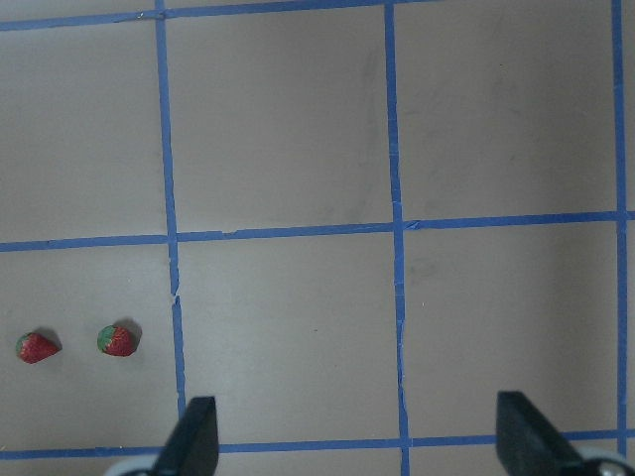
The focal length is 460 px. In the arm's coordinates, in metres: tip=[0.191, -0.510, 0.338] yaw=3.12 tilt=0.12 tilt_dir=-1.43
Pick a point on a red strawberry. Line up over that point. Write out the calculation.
Red strawberry: pixel (34, 347)
Spot straight below the gripper: (340, 296)
Gap right in the picture ≈ -0.322 m
Gap up in the picture ≈ -0.045 m
Picture right, in the arm's axes = (cos(yaw), sin(yaw)) = (cos(3.12), sin(3.12)) = (-1.000, 0.022)
Picture up, in the arm's axes = (-sin(yaw), cos(yaw)) = (-0.022, -1.000)
Move = gap right × picture right + gap up × picture up = -0.322 × (-1.000, 0.022) + (-0.045) × (-0.022, -1.000) = (0.323, 0.038) m
Goal = tip + move = (0.191, -0.510) + (0.323, 0.038) = (0.514, -0.472) m
Length of the move = √(0.323² + 0.038²) = 0.325 m
Already lined up (within 0.02 m)? 0.325 ≥ 0.02, so no
